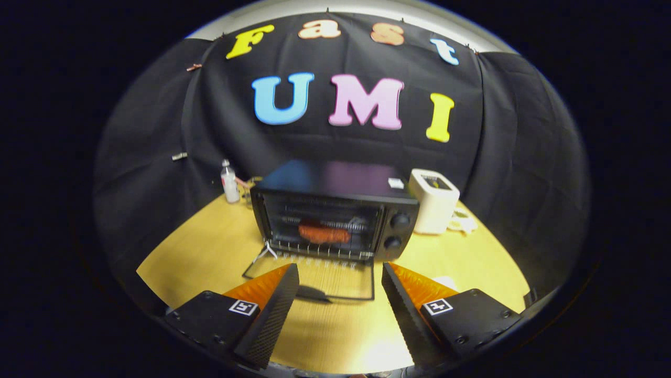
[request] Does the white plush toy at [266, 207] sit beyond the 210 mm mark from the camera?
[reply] Not visible
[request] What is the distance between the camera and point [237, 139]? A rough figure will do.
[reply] 771 mm
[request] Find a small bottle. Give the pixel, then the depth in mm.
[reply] [228, 182], 583 mm
